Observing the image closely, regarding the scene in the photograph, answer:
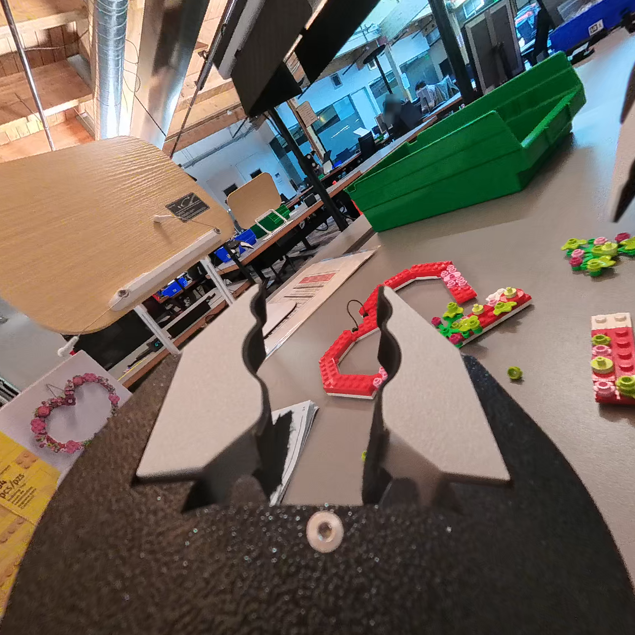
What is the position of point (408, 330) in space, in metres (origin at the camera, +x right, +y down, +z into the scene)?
(0.031, 0.004, 0.103)

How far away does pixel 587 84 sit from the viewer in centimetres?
63.6

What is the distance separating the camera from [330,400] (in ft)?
0.858

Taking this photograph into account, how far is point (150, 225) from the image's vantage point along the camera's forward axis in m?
0.474

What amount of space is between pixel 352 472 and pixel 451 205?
41.0 cm

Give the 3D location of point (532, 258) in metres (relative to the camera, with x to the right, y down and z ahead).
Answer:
(0.185, -0.050, 0.261)

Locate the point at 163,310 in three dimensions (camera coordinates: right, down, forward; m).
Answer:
(-1.582, -0.067, 3.194)

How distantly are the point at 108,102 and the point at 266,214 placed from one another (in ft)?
9.251

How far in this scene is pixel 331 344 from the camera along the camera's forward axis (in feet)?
1.119

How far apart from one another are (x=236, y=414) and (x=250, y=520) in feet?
0.087

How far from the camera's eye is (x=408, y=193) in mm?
486

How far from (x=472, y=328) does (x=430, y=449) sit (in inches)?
6.54

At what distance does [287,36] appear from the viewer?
47.0cm

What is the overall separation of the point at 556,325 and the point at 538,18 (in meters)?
3.704

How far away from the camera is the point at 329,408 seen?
0.254m

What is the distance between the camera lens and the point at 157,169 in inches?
20.87

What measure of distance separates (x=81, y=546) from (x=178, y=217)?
1.756ft

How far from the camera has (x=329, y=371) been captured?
0.277 metres
